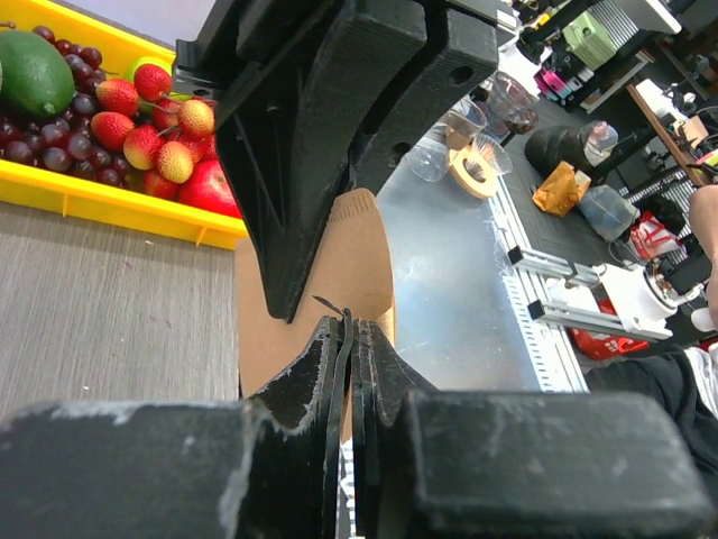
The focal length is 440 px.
Q1. Estimate the left/right move needed to align the gripper with the yellow fruit tray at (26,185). (in centimetres) Count right as positive.
A1. -28.3

Q2. Along the approach direction, how far must the gripper still advance to reach the yellow fruit tray (centimetres)?
A2. 21.9

